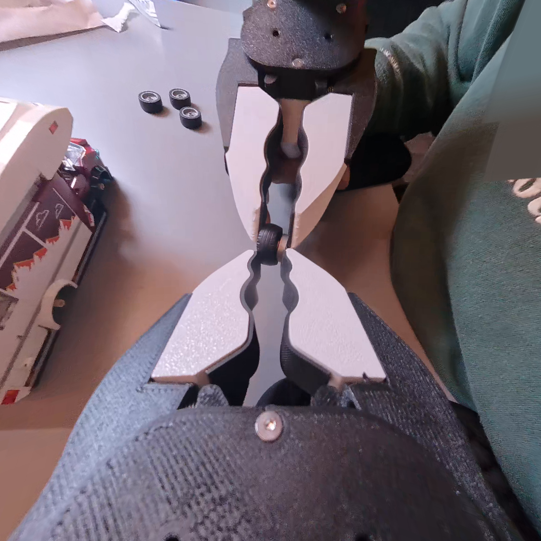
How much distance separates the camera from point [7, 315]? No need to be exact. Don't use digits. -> eleven centimetres
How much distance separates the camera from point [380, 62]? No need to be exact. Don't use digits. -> twenty-three centimetres
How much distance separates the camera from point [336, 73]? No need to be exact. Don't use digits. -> thirteen centimetres
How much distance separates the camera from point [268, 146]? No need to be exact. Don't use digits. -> thirteen centimetres
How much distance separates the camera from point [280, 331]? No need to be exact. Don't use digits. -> seventeen centimetres
